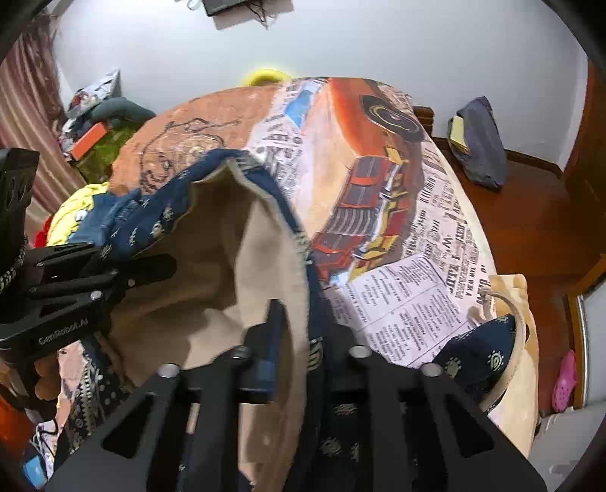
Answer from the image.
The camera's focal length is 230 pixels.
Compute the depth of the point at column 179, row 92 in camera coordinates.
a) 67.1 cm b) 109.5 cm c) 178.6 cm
b)
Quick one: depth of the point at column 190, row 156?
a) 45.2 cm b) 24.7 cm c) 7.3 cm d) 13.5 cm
a)
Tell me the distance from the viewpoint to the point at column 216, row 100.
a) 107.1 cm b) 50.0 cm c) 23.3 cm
b)
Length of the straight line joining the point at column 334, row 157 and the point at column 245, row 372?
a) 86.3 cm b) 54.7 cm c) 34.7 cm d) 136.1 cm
c)
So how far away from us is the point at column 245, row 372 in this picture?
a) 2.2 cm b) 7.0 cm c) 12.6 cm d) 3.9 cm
b)
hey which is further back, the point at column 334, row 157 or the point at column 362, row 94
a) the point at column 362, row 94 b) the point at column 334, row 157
a)
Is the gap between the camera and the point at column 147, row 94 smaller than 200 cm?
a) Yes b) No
a)
